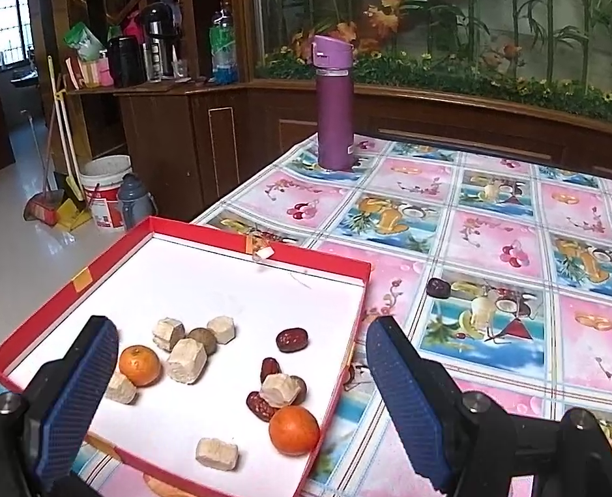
Between the fruit-print tablecloth at (572, 294) and pixel (45, 447), the one that comes first in depth is pixel (45, 447).
Of the purple bottle at (334, 105) and pixel (401, 354), the more distant from the viewpoint is the purple bottle at (334, 105).
The distance between the lens and pixel (6, 316) is 51.6 in.
Pixel (156, 28) is more remote from the camera than pixel (542, 58) by 17.5 in.
Comparing pixel (249, 116) and pixel (18, 31), the smaller distance from the camera belongs to pixel (249, 116).
The distance from the purple bottle at (334, 105) to the fruit-print tablecloth at (572, 294) is 17.7 in.
